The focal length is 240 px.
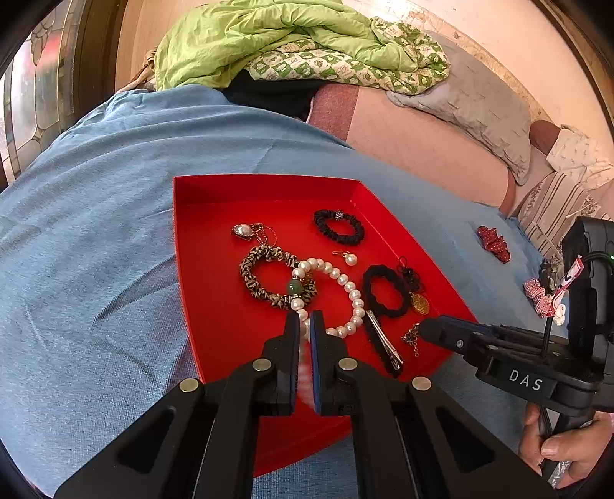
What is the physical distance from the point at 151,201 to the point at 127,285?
4.17 inches

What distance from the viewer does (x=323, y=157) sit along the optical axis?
0.423 meters

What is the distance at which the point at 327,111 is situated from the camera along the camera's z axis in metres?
0.524

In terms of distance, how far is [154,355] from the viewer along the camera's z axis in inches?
4.62

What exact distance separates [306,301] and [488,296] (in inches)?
11.96

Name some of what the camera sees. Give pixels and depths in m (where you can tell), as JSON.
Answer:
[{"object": "red polka-dot bow", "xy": [495, 237], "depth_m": 0.387}, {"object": "blue cloth", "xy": [96, 229]}, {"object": "red tray", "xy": [268, 191], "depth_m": 0.254}, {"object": "white pearl bracelet", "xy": [347, 286]}, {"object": "leopard scrunchie", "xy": [250, 275], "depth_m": 0.175}, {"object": "grey pillow", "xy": [483, 107]}]

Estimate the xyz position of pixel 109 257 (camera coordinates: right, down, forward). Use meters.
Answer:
(-0.165, 0.001, 0.148)

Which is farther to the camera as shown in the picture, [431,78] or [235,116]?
[431,78]

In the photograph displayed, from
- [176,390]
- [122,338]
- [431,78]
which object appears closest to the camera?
[176,390]

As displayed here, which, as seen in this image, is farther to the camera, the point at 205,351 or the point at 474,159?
the point at 474,159

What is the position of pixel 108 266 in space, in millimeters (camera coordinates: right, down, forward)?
(-161, 8, 143)

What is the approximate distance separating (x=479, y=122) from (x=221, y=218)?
2.535ft

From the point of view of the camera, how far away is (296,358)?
85 mm

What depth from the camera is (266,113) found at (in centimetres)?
43.5

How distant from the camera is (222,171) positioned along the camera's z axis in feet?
0.929

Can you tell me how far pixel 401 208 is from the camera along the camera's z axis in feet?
1.214

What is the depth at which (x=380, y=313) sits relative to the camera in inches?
7.60

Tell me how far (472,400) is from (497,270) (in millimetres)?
316
